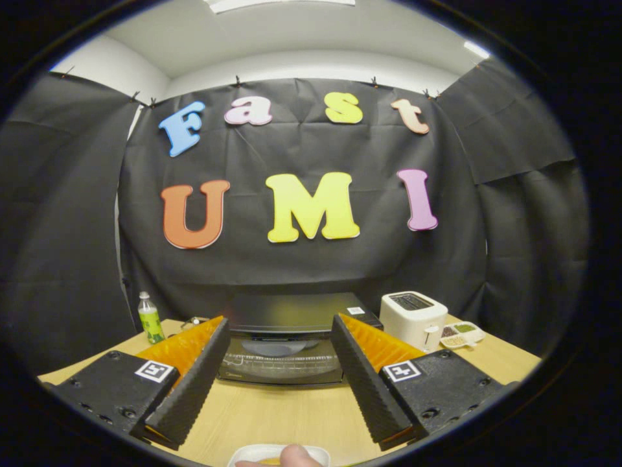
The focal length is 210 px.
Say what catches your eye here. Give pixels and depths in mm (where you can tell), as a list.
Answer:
- green-labelled bottle (149, 318): 389 mm
- white pop-up toaster (413, 318): 382 mm
- white dish (277, 453)
- black toaster oven (290, 337): 307 mm
- wooden table (277, 415)

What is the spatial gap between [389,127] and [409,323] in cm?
98.1

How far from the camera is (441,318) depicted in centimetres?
36.4

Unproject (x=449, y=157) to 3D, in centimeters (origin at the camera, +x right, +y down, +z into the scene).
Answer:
(75.9, -45.9, 84.8)

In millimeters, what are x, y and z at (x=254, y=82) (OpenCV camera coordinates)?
(-267, -969, 821)

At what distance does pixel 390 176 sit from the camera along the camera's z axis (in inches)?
32.56

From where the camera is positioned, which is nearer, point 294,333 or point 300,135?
point 294,333

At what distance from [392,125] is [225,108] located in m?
0.85

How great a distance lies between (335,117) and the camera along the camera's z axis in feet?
2.78

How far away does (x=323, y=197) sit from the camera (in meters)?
0.79

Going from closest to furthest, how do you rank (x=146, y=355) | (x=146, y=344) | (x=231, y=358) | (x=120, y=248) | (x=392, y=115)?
(x=146, y=355) < (x=231, y=358) < (x=146, y=344) < (x=120, y=248) < (x=392, y=115)

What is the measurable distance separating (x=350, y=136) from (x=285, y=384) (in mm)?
1040

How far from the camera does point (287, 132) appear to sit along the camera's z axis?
2.670 feet

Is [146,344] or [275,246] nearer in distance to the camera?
[146,344]

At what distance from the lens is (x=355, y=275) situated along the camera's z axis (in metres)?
0.73

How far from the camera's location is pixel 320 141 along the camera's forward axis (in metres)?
0.83

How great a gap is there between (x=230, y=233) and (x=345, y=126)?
75.0cm

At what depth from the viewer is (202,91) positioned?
767 millimetres
